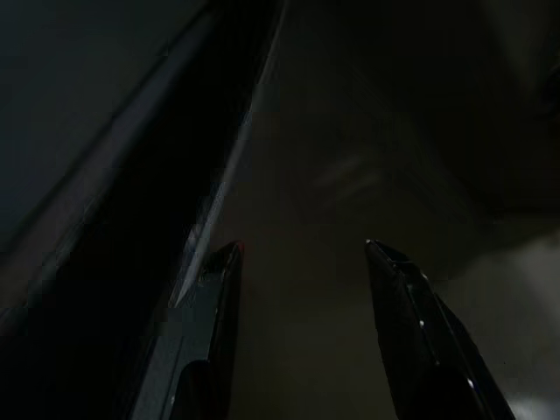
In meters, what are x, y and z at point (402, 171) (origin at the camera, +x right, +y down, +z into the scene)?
(0.292, -0.095, 0.813)

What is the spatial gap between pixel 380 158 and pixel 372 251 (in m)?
0.744

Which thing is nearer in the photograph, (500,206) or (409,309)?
(409,309)

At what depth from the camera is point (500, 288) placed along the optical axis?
0.817m

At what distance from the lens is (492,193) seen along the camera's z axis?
0.870 metres

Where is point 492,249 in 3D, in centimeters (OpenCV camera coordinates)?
(52.7, 9.4, 84.8)

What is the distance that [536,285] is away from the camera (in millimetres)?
844

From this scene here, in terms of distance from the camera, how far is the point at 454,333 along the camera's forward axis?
70 millimetres

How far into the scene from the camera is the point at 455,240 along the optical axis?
2.688ft

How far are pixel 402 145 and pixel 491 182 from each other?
0.247 meters

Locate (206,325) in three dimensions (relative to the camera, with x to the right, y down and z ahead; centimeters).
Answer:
(-1.5, 2.4, 7.3)

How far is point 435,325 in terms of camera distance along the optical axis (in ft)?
0.235

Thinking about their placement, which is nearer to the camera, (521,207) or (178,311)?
(178,311)

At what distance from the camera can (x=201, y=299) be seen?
79 millimetres

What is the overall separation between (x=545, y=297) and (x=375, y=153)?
0.553 m

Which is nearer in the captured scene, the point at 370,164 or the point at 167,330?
the point at 167,330

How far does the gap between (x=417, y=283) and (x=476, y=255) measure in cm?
87.4

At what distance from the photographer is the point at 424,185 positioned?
81.8 centimetres

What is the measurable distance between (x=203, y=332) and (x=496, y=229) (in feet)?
3.204

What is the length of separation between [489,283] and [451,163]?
0.301m

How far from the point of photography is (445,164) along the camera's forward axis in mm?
854
